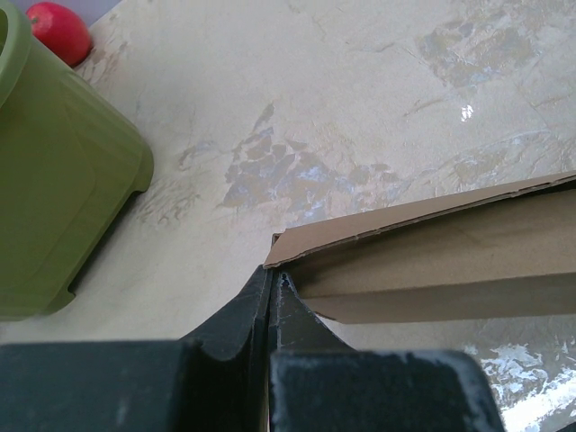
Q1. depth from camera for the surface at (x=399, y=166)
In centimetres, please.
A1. Maybe 28.9 centimetres.

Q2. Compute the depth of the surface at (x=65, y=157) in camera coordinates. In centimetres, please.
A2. 28.6 centimetres or so.

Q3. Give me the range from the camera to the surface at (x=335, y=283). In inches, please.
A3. The surface at (x=335, y=283) sits about 5.3 inches away.

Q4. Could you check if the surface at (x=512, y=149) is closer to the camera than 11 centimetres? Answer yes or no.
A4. No

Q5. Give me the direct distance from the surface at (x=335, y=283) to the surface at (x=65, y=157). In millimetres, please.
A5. About 265 millimetres apart.

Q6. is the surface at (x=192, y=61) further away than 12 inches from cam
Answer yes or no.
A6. Yes

